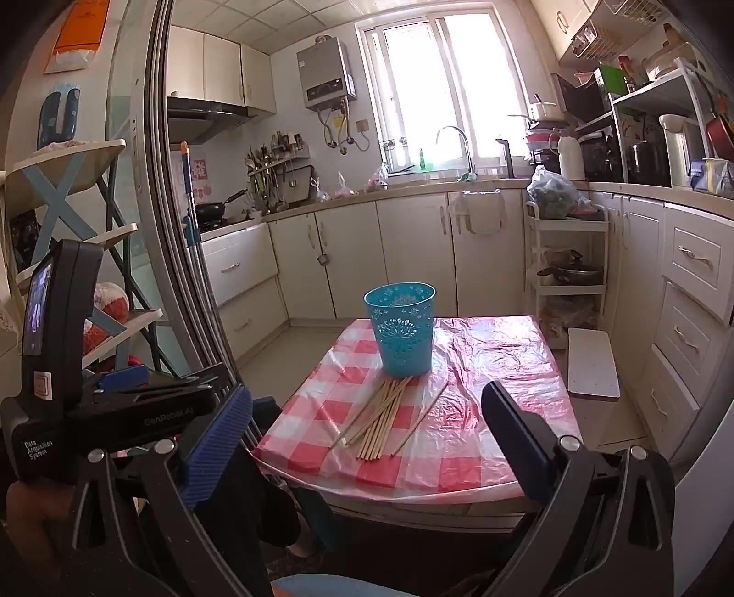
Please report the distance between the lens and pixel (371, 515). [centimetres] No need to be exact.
62 centimetres

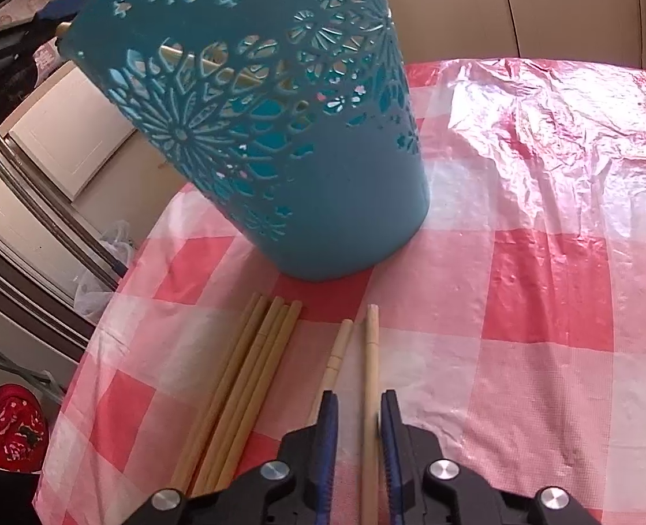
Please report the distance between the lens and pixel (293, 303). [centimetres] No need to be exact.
17 centimetres

